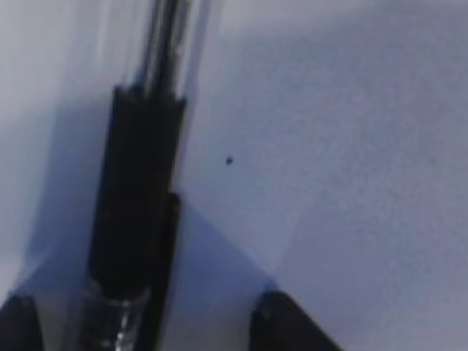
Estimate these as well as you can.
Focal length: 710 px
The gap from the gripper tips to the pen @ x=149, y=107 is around 4.1 centimeters.
